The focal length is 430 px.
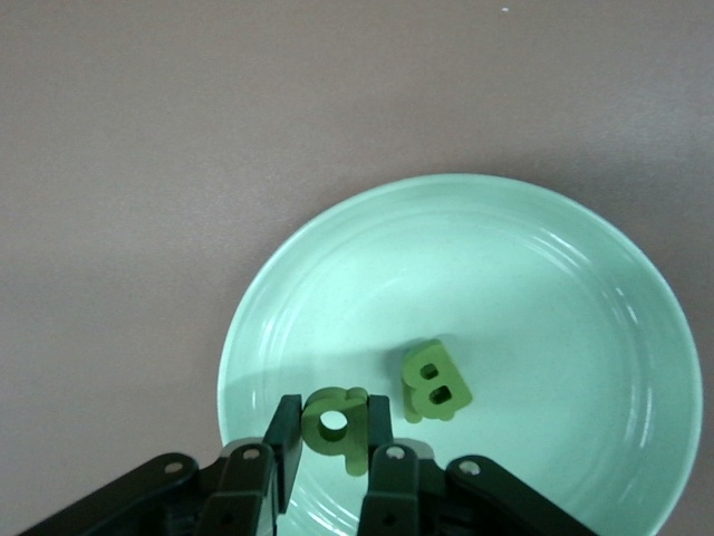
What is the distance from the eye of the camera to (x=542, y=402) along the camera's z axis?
200mm

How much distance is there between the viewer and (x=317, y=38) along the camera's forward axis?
0.618 ft

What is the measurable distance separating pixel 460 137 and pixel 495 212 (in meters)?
0.038

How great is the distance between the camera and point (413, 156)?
193 millimetres

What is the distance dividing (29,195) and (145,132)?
0.068 metres

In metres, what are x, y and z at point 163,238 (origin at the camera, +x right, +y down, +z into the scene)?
(-0.095, -0.016, 0.207)

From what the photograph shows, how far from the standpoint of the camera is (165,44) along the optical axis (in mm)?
194

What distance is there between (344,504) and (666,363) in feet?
0.519

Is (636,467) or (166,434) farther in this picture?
(166,434)

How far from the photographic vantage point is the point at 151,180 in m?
0.203

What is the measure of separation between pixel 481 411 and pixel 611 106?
14.7 cm

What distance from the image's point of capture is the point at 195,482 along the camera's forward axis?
110 mm

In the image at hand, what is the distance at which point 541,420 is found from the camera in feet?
0.661

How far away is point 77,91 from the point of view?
200 millimetres

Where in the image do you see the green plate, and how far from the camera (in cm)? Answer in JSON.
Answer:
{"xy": [558, 279], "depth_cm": 19.0}

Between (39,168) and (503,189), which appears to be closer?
(503,189)

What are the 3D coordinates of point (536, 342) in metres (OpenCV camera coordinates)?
(0.080, 0.032, 0.197)

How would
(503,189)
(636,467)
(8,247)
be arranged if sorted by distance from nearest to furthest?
(503,189) < (636,467) < (8,247)
